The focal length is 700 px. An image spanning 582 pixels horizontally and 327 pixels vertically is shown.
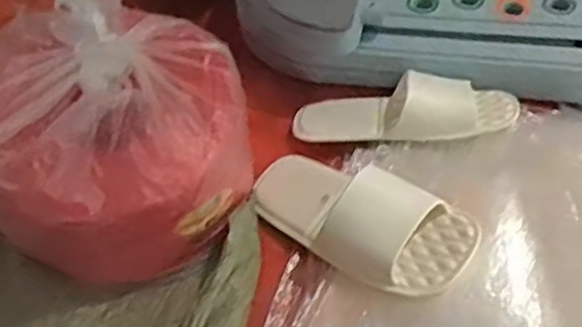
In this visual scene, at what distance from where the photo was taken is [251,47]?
90.2 centimetres

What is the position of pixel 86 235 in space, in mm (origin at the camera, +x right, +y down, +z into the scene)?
(-186, 66, 639)

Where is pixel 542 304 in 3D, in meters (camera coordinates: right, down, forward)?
(0.215, 0.121, 0.590)

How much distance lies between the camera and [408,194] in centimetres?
62.8

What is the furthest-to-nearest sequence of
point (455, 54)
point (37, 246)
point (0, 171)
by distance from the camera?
point (455, 54) > point (37, 246) > point (0, 171)

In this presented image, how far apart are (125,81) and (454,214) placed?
337 mm

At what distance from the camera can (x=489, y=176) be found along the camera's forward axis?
68.6 cm

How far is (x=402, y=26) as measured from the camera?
0.797 metres

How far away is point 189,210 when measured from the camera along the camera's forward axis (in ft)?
2.149

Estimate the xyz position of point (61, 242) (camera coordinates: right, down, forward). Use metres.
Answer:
(-0.211, 0.073, 0.649)

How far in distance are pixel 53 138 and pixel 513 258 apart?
1.354 feet

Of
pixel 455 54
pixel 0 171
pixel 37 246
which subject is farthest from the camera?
pixel 455 54

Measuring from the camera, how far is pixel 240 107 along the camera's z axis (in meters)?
0.692

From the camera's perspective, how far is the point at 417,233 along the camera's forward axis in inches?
25.54

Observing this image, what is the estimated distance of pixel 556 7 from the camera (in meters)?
0.819

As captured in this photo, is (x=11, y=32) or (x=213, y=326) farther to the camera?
(x=11, y=32)

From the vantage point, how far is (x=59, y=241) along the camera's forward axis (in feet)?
2.133

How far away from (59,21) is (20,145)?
0.148 metres

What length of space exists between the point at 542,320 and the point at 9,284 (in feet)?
1.628

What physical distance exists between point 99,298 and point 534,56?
538mm

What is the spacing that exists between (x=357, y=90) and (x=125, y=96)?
28.3 centimetres

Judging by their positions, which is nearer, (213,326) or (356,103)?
(213,326)

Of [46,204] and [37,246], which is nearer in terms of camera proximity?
[46,204]
